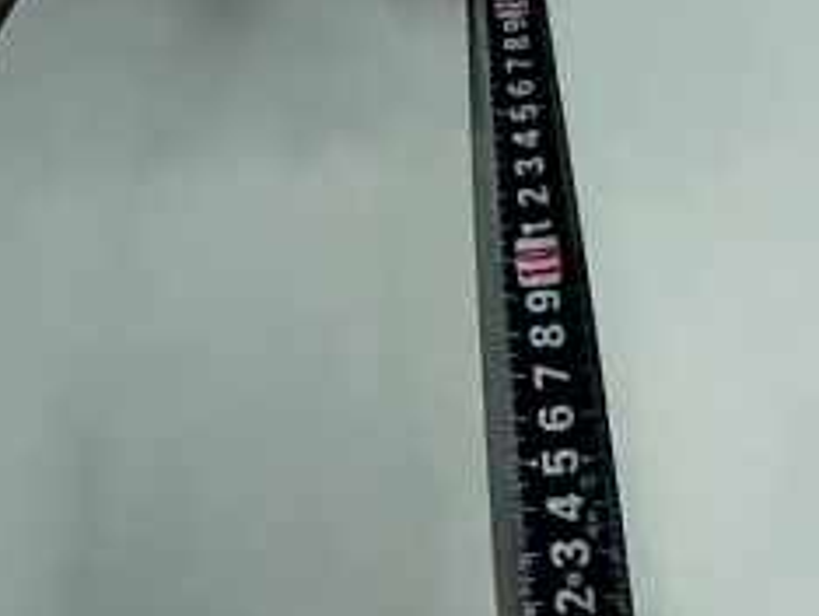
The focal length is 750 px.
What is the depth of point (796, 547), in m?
0.16
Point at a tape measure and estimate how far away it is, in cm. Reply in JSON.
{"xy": [554, 505], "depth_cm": 14.9}
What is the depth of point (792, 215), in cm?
19.9
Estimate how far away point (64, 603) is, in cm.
15.2
